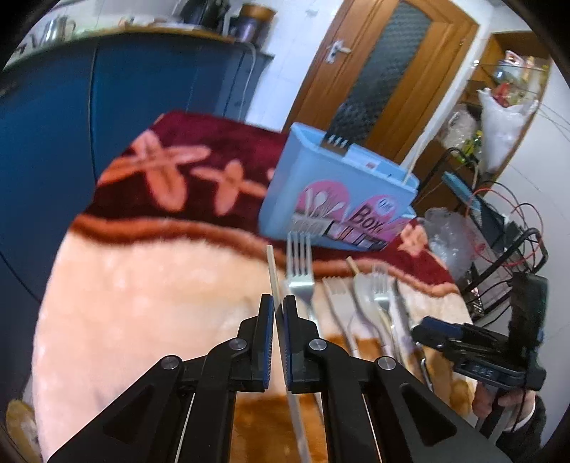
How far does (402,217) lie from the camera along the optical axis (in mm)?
243

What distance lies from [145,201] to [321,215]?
0.18m

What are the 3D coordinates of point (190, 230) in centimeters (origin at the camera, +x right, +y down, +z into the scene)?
(-8.3, -1.2, 19.0)

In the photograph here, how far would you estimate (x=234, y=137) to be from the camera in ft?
1.17

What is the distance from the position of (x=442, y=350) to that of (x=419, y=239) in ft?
0.94

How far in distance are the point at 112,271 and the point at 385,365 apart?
0.621ft

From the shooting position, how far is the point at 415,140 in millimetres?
1190

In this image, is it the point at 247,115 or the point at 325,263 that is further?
the point at 247,115

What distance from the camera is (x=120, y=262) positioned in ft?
0.48

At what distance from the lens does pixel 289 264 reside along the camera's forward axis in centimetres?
20.4

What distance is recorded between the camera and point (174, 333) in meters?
0.13

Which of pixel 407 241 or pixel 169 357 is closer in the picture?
pixel 169 357

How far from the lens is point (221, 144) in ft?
1.06

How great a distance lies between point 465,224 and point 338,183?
52.9 centimetres

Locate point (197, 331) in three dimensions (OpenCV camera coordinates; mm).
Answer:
(-59, 62, 141)

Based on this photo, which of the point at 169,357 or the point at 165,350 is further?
the point at 165,350

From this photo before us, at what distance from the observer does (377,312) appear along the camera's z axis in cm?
20.2

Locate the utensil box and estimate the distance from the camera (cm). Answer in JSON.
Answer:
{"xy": [338, 192], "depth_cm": 19.6}

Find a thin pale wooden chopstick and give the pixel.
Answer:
(272, 274)
